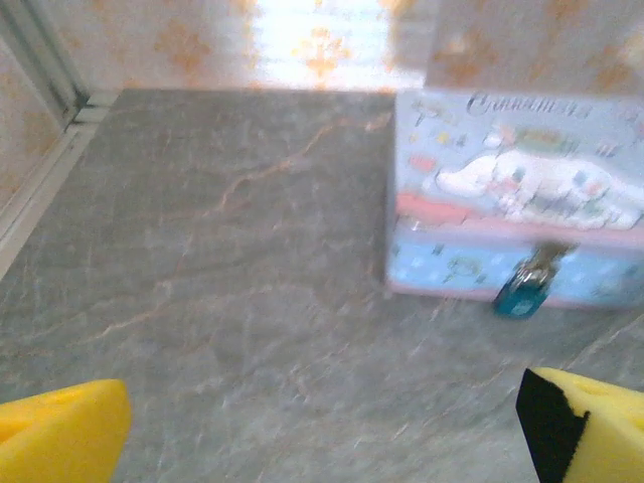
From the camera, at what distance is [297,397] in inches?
9.16

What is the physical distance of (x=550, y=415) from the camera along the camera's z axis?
82mm

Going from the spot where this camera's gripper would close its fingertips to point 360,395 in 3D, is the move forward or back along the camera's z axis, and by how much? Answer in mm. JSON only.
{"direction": "forward", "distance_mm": 139}

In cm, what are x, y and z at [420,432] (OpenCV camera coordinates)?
(5.8, 10.6, 22.0)

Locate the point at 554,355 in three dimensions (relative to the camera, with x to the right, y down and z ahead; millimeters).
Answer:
(148, 70, 244)

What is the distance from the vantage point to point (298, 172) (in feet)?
1.13

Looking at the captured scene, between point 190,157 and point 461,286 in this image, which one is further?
point 190,157

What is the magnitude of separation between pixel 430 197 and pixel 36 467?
0.663ft

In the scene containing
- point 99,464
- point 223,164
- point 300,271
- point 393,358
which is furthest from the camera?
point 223,164

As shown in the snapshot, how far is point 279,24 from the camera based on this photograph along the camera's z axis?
377mm

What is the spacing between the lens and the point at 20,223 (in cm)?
32.4

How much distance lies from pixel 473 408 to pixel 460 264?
0.273ft

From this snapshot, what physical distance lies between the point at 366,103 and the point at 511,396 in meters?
0.30

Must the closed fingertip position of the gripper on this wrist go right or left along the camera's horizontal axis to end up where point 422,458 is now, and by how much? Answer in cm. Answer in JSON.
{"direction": "right", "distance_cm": 5.6}

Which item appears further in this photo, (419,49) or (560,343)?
(419,49)

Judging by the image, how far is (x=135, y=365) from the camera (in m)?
0.25

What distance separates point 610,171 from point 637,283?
68 mm

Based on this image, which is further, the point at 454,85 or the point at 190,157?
the point at 454,85

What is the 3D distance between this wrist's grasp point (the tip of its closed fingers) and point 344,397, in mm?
150

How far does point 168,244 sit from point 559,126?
287 mm

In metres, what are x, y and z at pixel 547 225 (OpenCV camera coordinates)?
(0.124, -0.009, 0.212)

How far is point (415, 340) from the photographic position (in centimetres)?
25.2

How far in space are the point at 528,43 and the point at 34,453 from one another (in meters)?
0.45

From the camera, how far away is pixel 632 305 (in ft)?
0.84

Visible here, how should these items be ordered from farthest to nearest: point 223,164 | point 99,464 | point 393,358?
point 223,164, point 393,358, point 99,464

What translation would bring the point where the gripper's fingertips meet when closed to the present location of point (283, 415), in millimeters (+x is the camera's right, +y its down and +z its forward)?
(-21, 65, 134)

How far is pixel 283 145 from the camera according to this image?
36.7 cm
